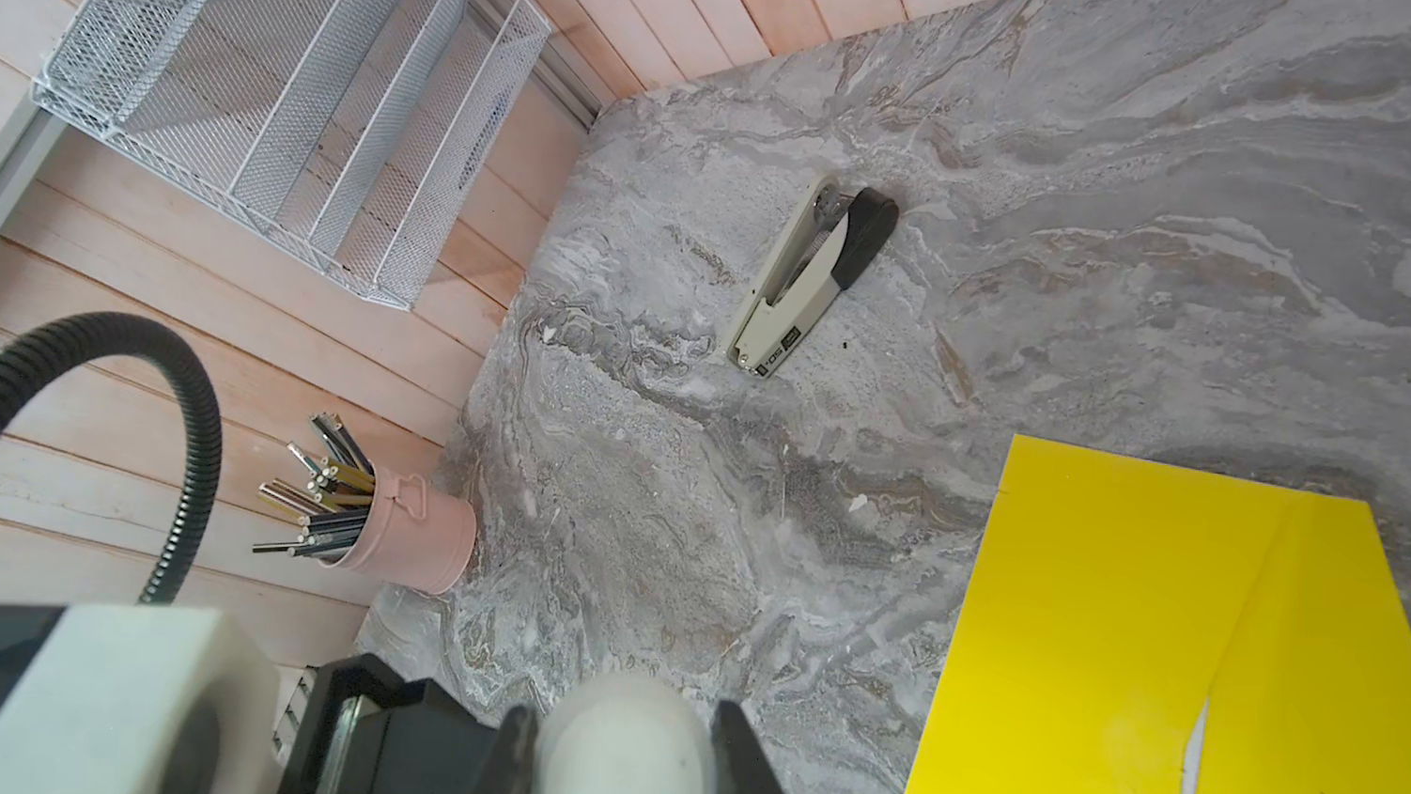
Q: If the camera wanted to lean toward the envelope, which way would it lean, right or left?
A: right
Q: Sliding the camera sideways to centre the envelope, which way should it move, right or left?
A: right
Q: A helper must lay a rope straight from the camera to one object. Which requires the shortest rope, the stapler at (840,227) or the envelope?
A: the envelope
